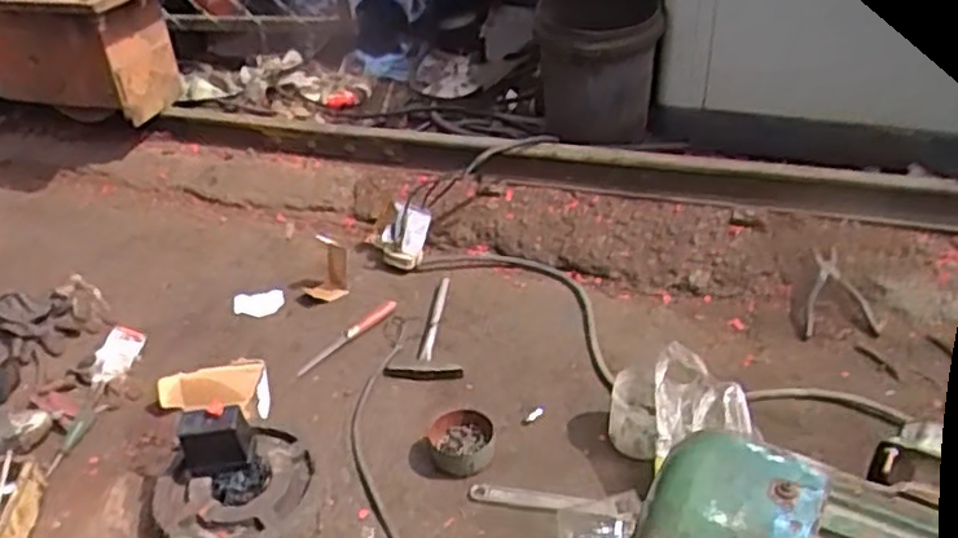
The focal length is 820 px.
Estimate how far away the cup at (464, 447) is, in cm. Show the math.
Opposite edges: (426, 443), (494, 443)
Physical size parallel to the image plane ≈ 10.8 cm
Size in the image = 494 - 426 = 68 px
Depth = focal length * physical size / size in the image = 820 * 10.8 / 68 = 130.2 cm
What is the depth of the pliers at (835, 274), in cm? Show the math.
Opposite edges: (814, 250), (813, 334)
Physical size parallel to the image plane ≈ 16.3 cm
Size in the image = sqrt((814 - 813)^2 + (334 - 250)^2) = 84 px
Depth = focal length * physical size / size in the image = 820 * 16.3 / 84 = 159.1 cm
